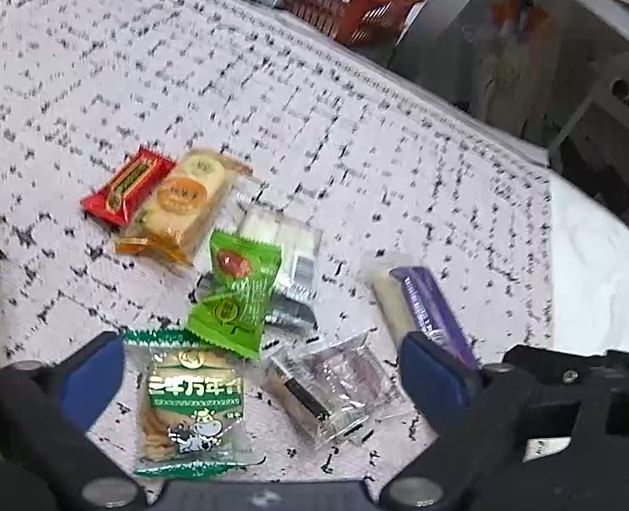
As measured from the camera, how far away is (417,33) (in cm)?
66.2

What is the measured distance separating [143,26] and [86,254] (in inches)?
10.37

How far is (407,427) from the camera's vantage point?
295 mm

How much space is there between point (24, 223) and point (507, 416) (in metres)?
0.29

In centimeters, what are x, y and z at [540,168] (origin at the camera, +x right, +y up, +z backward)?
(26.4, 9.6, -55.9)

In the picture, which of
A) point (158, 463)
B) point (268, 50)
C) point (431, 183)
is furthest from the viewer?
point (268, 50)

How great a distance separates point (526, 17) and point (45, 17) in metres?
0.73

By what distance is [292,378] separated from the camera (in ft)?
0.86

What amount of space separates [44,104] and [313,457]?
1.022ft

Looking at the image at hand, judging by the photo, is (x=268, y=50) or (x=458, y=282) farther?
(x=268, y=50)

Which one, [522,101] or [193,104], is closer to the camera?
[193,104]

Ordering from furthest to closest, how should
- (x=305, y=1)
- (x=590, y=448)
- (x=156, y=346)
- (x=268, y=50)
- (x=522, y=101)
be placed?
1. (x=522, y=101)
2. (x=305, y=1)
3. (x=268, y=50)
4. (x=156, y=346)
5. (x=590, y=448)

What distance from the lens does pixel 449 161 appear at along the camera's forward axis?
0.49m

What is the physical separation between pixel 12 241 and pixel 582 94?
0.89 m

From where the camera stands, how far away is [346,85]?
1.667ft

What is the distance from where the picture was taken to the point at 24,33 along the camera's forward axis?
378 millimetres

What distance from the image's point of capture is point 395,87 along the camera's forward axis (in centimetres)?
54.8

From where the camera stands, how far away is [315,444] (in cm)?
26.5

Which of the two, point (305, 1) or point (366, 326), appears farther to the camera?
point (305, 1)

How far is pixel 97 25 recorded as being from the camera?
1.364 feet

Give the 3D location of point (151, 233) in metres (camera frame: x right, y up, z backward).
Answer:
(-0.096, 0.012, -0.295)

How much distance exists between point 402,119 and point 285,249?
0.833 feet

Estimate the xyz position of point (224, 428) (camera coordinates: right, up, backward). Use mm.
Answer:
(-41, -82, -232)
